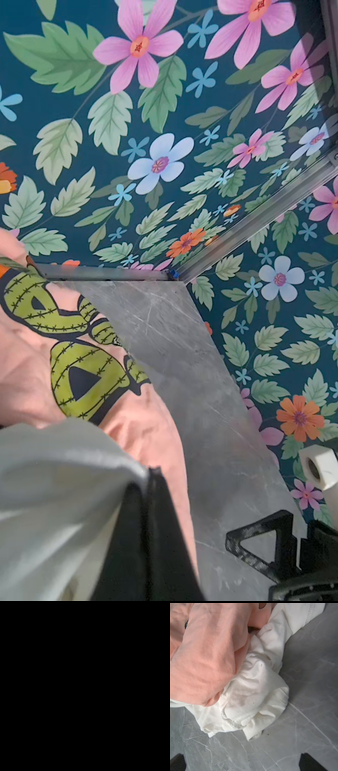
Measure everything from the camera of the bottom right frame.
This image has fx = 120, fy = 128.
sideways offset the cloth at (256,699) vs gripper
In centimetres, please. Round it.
It comes to 2 centimetres to the right.
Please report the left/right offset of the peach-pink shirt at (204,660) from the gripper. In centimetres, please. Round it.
It's 4 centimetres to the left.
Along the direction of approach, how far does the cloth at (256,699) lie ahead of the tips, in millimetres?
The cloth at (256,699): 55 millimetres.
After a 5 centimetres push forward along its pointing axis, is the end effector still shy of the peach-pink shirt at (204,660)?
yes
